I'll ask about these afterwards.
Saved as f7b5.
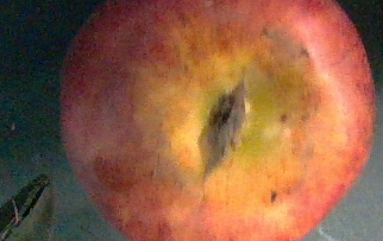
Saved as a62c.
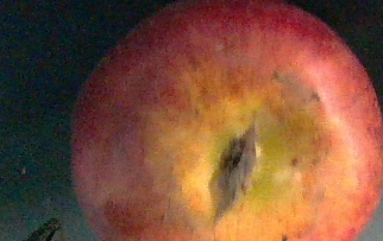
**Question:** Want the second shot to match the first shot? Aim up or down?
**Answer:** Down.

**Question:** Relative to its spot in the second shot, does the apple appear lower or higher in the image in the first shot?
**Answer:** Higher.

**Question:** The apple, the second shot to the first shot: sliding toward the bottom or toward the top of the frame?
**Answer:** Toward the top.

